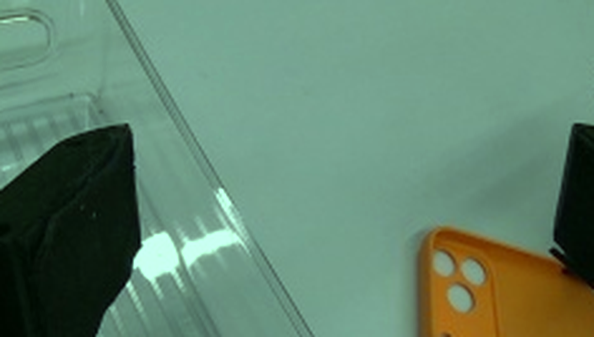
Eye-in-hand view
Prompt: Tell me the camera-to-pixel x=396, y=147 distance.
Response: 0.334 meters

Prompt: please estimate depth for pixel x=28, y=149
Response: 0.258 meters

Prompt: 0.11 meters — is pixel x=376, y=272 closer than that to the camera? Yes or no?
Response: No

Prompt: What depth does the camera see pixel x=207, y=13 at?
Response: 0.351 meters

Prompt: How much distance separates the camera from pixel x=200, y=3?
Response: 0.354 meters

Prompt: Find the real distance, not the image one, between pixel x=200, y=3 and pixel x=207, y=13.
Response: 0.010 meters

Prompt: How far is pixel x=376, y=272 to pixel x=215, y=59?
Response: 0.158 meters

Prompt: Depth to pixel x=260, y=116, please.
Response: 0.314 meters

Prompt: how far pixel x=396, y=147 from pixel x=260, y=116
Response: 0.086 meters

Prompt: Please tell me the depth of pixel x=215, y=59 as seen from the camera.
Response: 0.329 meters

